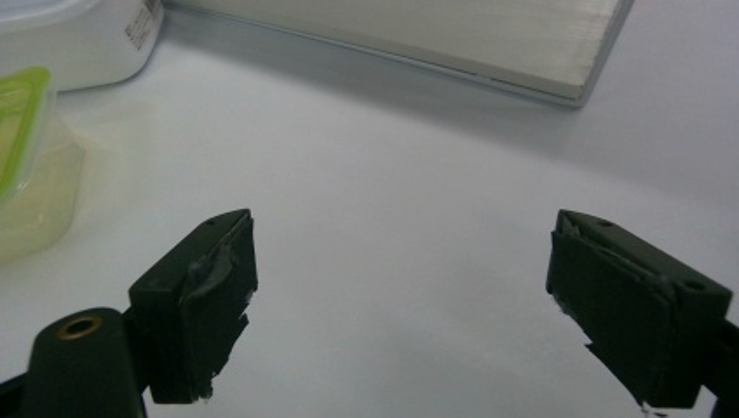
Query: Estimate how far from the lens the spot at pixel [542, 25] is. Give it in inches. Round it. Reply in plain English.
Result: Estimated at 9 inches.
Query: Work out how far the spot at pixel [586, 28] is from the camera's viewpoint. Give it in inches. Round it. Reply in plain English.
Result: It's roughly 9 inches from the lens.
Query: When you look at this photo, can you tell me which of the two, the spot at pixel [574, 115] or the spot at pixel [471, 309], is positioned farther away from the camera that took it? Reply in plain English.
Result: Looks like the spot at pixel [574, 115].
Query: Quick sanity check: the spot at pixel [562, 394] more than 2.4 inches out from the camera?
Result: Yes.
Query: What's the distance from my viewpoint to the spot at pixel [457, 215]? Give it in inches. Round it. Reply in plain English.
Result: 8 inches, roughly.
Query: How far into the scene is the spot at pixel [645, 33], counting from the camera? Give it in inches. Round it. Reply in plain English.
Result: Somewhere near 10 inches.
